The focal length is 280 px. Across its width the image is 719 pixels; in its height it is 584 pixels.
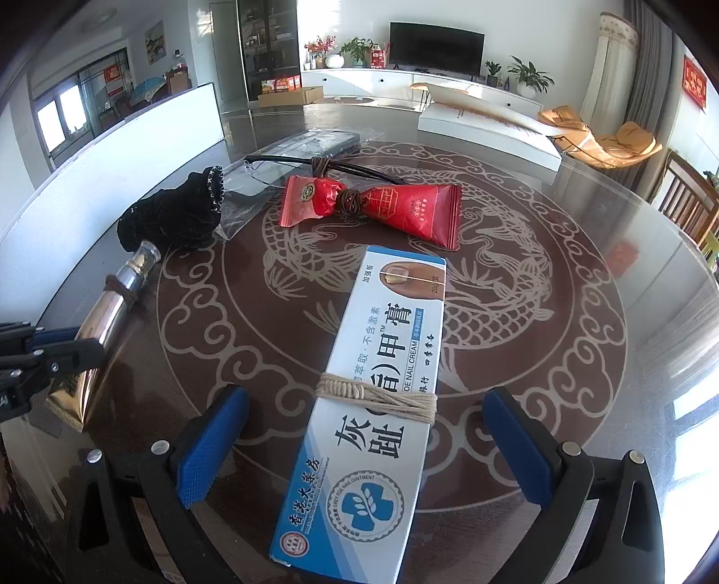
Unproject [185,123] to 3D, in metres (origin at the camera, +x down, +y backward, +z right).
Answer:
(-0.247, -0.249, -0.242)

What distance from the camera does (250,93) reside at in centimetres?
249.1

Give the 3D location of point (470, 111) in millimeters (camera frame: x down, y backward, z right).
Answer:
(-333, -355, 178)

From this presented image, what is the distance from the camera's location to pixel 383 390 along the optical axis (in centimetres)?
9.9

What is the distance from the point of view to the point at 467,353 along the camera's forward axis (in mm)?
137

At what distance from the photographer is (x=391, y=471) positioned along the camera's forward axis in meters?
0.082

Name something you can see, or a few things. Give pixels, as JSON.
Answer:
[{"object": "red ornament", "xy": [694, 83]}, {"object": "long white low cabinet", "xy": [405, 86]}, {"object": "round glass-topped table", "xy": [584, 279]}, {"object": "flat television", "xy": [437, 45]}]

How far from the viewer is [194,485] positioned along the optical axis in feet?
0.196

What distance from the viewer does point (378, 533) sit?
2.68 inches

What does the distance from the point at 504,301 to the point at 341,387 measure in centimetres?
11.7

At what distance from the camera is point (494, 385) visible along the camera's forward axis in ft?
0.415

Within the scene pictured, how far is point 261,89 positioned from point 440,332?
12.285 ft

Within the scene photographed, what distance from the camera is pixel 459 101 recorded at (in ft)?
1.114

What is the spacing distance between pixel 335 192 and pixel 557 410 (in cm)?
19.9

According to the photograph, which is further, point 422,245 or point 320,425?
point 422,245

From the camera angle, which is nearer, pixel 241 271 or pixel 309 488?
pixel 309 488

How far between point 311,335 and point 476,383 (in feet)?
0.292

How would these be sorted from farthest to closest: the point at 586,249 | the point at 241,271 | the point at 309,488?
1. the point at 586,249
2. the point at 241,271
3. the point at 309,488
